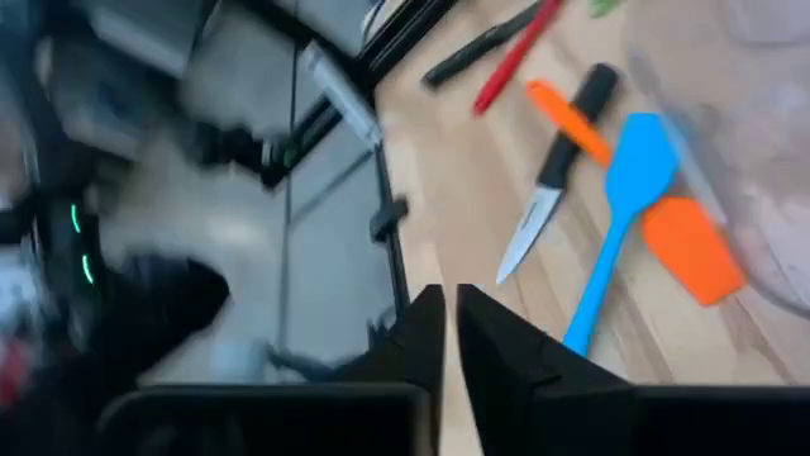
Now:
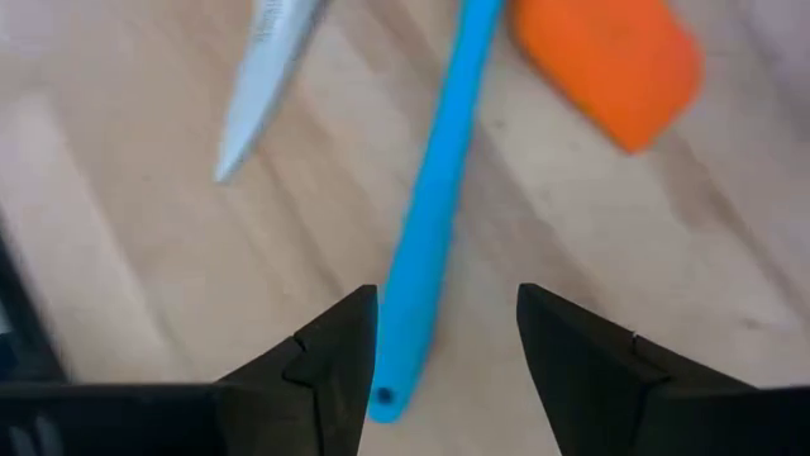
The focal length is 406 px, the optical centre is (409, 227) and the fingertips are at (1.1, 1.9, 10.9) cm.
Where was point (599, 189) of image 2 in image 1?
[683, 322]
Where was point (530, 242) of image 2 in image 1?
[641, 343]
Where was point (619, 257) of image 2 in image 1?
[691, 361]
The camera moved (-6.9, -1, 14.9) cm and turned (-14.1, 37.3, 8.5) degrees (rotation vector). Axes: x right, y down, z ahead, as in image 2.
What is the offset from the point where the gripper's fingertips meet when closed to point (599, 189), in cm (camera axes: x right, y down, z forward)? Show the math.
In image 1: (683, 322)
Lens distortion: small
Without the rotation = (683, 322) rotated by (14.1, -37.3, -8.5) degrees = (386, 194)
Shift in x = 386 - 599 = -213 px
Pixels from centre = 386 - 409 = -23 px
Depth = (focal length * move right - pixels from centre * move ahead) / shift = (406 * (-6.9) - (-23) * 14.9) / (-213) = (-2801.4 - (-342.7)) / (-213) = -2458.7 / (-213) = 11.5 cm
Right of the camera = (x - centre x) * depth / focal length = (599 - 409) * 11.5 / 406 = 5.4 cm
Down from the camera = (y - centre y) * depth / focal length = (189 - 227) * 11.5 / 406 = -1.1 cm
Offset = (right, down, depth) - fingertips = (5.4, -1.1, 11.5) - (1.1, 1.9, 10.9) = (4.3, -3.0, 0.6) cm
If I closed now, would that point be between the fingertips? no
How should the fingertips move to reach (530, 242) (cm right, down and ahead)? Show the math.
In image 1: (641, 343)
Lens distortion: small
Without the rotation = (641, 343) rotated by (14.1, -37.3, -8.5) degrees = (358, 218)
Shift in x = 358 - 530 = -172 px
Pixels from centre = 358 - 409 = -51 px
Depth = (focal length * move right - pixels from centre * move ahead) / shift = (406 * (-6.9) - (-51) * 14.9) / (-172) = (-2801.4 - (-759.9)) / (-172) = -2041.5 / (-172) = 11.9 cm
Right of the camera = (x - centre x) * depth / focal length = (530 - 409) * 11.9 / 406 = 3.5 cm
Down from the camera = (y - centre y) * depth / focal length = (242 - 227) * 11.9 / 406 = 0.4 cm
Offset = (right, down, depth) - fingertips = (3.5, 0.4, 11.9) - (1.1, 1.9, 10.9) = (2.4, -1.5, 1.0) cm
If I closed now, would that point be between the fingertips? maybe
